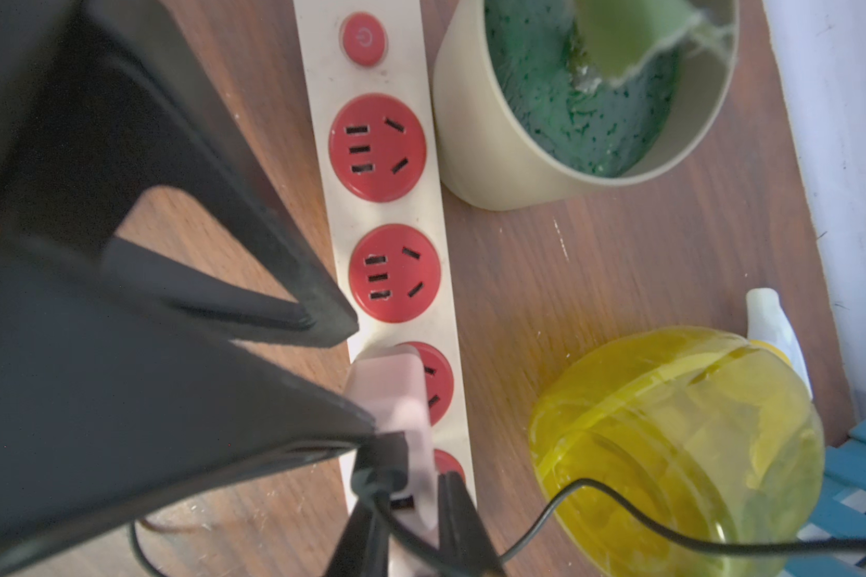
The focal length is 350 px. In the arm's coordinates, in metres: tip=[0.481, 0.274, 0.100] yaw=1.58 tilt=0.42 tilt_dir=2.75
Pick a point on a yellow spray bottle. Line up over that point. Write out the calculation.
Yellow spray bottle: pixel (669, 468)
Spot straight below the gripper: (398, 494)
Gap right in the picture ≈ 0.089 m
Gap up in the picture ≈ -0.003 m
Picture right, in the arm's axes = (cos(yaw), sin(yaw)) = (cos(1.58), sin(1.58)) = (-0.009, 1.000)
Picture up, in the arm's axes = (-sin(yaw), cos(yaw)) = (-1.000, -0.009)
Move = gap right * picture right + gap up * picture up = 0.089 * (-0.009, 1.000) + (-0.003) * (-1.000, -0.009) = (0.002, 0.089) m
Target = tip + move = (0.481, 0.274) + (0.002, 0.089) = (0.483, 0.363) m
Distance to move = sqrt(0.002^2 + 0.089^2) = 0.089 m
Lined up already (within 0.02 m)? 0.089 >= 0.02, so no
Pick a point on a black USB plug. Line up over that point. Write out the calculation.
Black USB plug: pixel (384, 460)
Spot straight below the gripper: (398, 494)
Gap right in the picture ≈ -0.006 m
Gap up in the picture ≈ 0.015 m
Picture right, in the arm's axes = (cos(yaw), sin(yaw)) = (cos(1.58), sin(1.58)) = (-0.009, 1.000)
Picture up, in the arm's axes = (-sin(yaw), cos(yaw)) = (-1.000, -0.009)
Move = gap right * picture right + gap up * picture up = -0.006 * (-0.009, 1.000) + 0.015 * (-1.000, -0.009) = (-0.015, -0.006) m
Target = tip + move = (0.481, 0.274) + (-0.015, -0.006) = (0.466, 0.268) m
Distance to move = sqrt((-0.015)^2 + (-0.006)^2) = 0.016 m
Lined up already (within 0.02 m)? 0.016 < 0.02, so yes
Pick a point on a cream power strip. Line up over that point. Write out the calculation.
Cream power strip: pixel (318, 77)
Spot straight below the gripper: (398, 494)
Gap right in the picture ≈ -0.023 m
Gap up in the picture ≈ 0.121 m
Picture right, in the arm's axes = (cos(yaw), sin(yaw)) = (cos(1.58), sin(1.58)) = (-0.009, 1.000)
Picture up, in the arm's axes = (-sin(yaw), cos(yaw)) = (-1.000, -0.009)
Move = gap right * picture right + gap up * picture up = -0.023 * (-0.009, 1.000) + 0.121 * (-1.000, -0.009) = (-0.121, -0.024) m
Target = tip + move = (0.481, 0.274) + (-0.121, -0.024) = (0.360, 0.250) m
Distance to move = sqrt((-0.121)^2 + (-0.024)^2) = 0.123 m
Lined up already (within 0.02 m)? 0.123 >= 0.02, so no
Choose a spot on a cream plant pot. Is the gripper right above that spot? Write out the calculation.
Cream plant pot: pixel (480, 165)
Spot straight below the gripper: (398, 494)
Gap right in the picture ≈ 0.036 m
Gap up in the picture ≈ 0.093 m
Picture right, in the arm's axes = (cos(yaw), sin(yaw)) = (cos(1.58), sin(1.58)) = (-0.009, 1.000)
Picture up, in the arm's axes = (-sin(yaw), cos(yaw)) = (-1.000, -0.009)
Move = gap right * picture right + gap up * picture up = 0.036 * (-0.009, 1.000) + 0.093 * (-1.000, -0.009) = (-0.093, 0.035) m
Target = tip + move = (0.481, 0.274) + (-0.093, 0.035) = (0.388, 0.309) m
Distance to move = sqrt((-0.093)^2 + 0.035^2) = 0.099 m
Lined up (within 0.02 m)? 0.099 >= 0.02, so no
